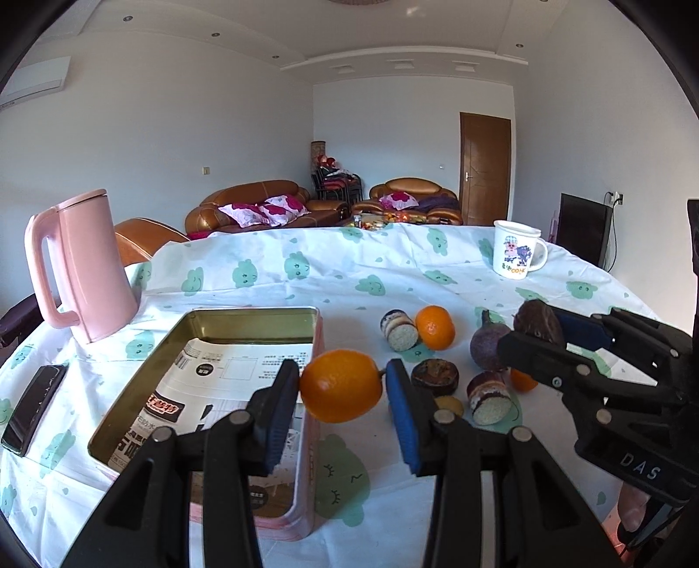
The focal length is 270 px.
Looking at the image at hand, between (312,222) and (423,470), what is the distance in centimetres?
302.0

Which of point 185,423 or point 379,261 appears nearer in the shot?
point 185,423

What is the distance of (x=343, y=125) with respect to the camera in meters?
4.003

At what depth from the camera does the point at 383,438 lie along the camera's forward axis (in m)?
0.174

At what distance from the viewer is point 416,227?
1.700 ft

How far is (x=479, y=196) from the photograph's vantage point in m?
3.734

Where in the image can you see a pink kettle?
(85,271)

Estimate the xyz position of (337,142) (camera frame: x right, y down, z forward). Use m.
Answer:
(-0.091, -2.784, 4.183)

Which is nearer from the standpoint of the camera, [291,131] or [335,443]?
[335,443]

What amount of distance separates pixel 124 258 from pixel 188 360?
123.4cm

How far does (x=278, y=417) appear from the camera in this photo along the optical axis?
83mm

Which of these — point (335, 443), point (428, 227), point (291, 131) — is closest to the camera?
point (335, 443)

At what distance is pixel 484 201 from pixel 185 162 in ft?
14.010

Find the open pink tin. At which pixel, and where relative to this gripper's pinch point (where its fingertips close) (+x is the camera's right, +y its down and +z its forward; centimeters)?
(254,323), offset (-9.3, -0.8, 14.0)

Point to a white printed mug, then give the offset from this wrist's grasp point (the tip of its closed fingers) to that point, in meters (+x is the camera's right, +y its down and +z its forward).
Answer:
(518, 256), offset (0.323, -0.113, 0.279)

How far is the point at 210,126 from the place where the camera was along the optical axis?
2299 millimetres

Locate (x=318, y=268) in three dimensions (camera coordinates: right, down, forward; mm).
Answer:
(-40, -53, 457)

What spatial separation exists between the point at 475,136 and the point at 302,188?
2972mm

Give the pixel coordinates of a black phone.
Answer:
[33, 409]

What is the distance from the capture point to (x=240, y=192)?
2737 millimetres

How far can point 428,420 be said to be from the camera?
7.7cm

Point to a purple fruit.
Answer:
[488,345]
